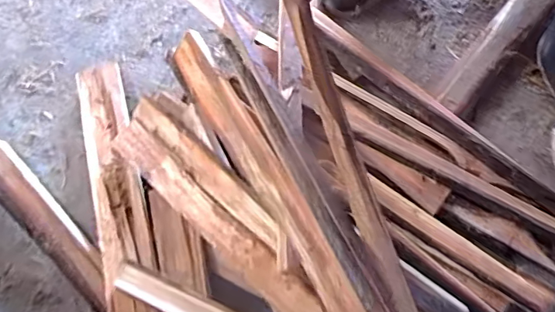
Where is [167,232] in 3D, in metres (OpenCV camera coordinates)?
(-0.137, 0.097, 0.651)

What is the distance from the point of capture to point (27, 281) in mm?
726

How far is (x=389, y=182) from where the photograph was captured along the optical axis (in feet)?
2.08

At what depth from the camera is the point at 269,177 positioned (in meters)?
0.55

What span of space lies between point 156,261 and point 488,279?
0.41 m

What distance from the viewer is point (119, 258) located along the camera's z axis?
0.64 meters

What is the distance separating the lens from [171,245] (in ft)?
2.11

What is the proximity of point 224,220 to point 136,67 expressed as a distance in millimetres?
343

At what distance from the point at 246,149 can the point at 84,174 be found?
1.011ft

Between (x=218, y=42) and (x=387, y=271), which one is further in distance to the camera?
(x=218, y=42)

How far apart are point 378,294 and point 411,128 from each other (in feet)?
1.01

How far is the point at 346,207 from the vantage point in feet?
1.53

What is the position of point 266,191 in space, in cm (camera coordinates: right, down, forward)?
(-0.9, 3.9, 54.8)

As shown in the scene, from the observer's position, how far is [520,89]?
2.237ft

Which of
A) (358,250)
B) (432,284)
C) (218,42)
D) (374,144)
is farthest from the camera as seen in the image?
(218,42)

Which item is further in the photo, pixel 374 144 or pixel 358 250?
pixel 374 144

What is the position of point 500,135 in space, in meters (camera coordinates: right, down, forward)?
(0.340, -0.030, 0.675)

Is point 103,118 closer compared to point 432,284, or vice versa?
point 432,284

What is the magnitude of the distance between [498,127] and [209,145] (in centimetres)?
42.9

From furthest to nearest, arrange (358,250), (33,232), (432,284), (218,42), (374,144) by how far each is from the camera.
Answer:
(218,42)
(33,232)
(374,144)
(432,284)
(358,250)

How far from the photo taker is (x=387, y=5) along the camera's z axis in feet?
2.57

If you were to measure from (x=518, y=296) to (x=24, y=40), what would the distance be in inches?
33.56

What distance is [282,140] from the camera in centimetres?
55.1
